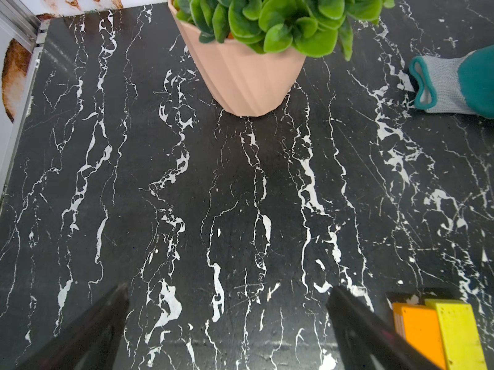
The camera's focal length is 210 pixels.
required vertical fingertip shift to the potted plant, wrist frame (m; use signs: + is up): 0.103
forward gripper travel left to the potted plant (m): 0.089
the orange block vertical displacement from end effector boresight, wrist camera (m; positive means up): -0.097
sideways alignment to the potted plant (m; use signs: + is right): 0.012
